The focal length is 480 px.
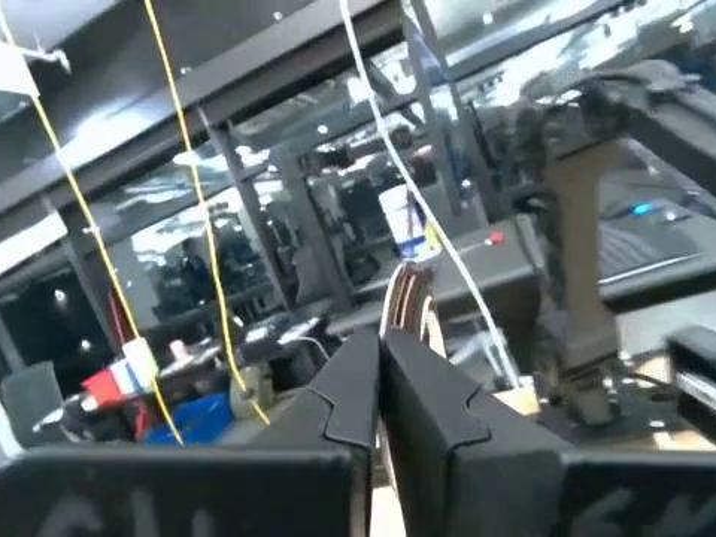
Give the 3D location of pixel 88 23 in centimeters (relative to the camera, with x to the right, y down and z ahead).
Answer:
(-176.0, -160.4, 301.6)

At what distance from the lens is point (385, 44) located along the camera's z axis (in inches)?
124.91

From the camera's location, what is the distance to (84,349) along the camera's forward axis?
381.4 cm

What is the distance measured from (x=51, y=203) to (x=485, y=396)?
4.252 meters

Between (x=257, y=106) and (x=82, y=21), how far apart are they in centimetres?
120.1

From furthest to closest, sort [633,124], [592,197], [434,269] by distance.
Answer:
[434,269], [592,197], [633,124]

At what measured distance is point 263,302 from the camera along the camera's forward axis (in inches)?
141.41

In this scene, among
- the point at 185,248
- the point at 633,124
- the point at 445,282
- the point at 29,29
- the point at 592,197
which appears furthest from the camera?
the point at 185,248

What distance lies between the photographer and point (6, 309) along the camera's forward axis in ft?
12.533

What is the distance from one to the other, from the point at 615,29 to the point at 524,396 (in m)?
3.252

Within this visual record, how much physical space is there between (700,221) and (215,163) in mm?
3012

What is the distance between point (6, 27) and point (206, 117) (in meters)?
1.223

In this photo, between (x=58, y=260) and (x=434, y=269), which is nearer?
(x=434, y=269)

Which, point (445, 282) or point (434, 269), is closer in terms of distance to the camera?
point (445, 282)

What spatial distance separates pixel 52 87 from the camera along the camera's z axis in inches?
124.47

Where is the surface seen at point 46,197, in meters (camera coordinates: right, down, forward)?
(-2.403, -0.548, 3.538)

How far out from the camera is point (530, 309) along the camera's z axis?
3.054ft

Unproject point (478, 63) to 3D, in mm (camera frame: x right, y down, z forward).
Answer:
(792, -1366, 3281)

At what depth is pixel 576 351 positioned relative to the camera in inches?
21.68

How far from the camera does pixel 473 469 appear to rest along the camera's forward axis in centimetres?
5.6

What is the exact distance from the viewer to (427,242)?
135.7 cm

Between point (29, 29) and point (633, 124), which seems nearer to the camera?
point (633, 124)

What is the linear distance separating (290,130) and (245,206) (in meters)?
0.627
